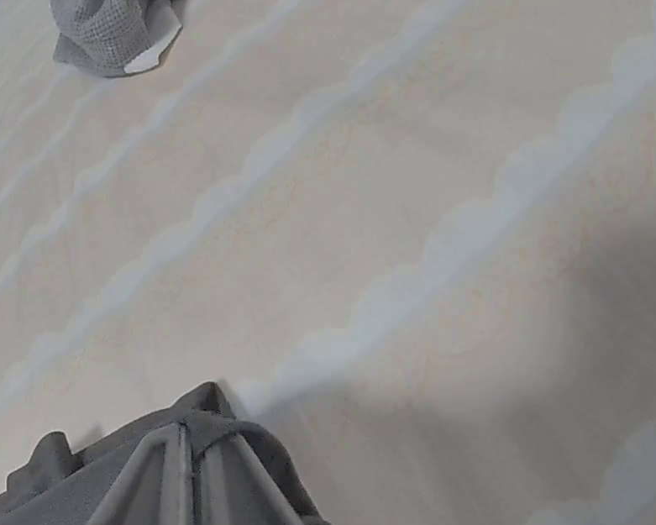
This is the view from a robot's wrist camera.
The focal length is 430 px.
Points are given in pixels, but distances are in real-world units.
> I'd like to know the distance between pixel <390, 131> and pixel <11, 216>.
Roughly 24.3 centimeters.
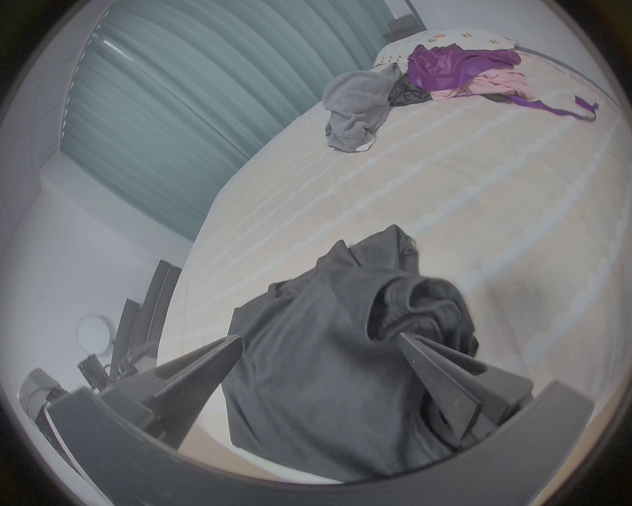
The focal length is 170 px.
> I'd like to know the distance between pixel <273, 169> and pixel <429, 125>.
Roughly 50.2 centimeters.
